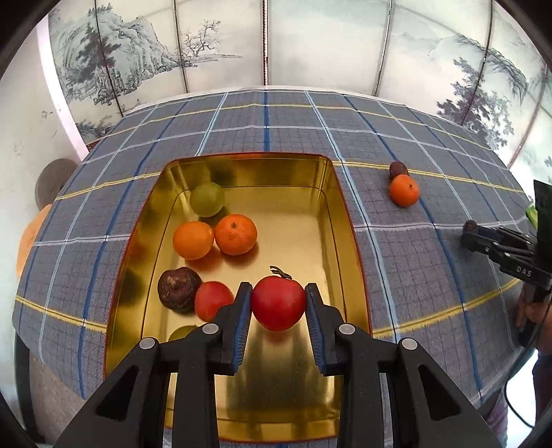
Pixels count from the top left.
Q1. Please report the distance between the lens and the surface at 130,213.
(a) 8.9 inches (b) 25.1 inches (c) 14.9 inches (d) 42.2 inches
A1. a

Q2. Where along the depth axis is the surface at 272,123, counting from the camera?
(a) 21.5 inches (b) 13.5 inches
A2. b

Q3. is the surface at 302,360 more distant from the lens than the surface at 350,125
(a) Yes (b) No
A3. b

Q4. Is it more than 30 inches from the camera to the surface at 344,91?
(a) Yes (b) No
A4. b

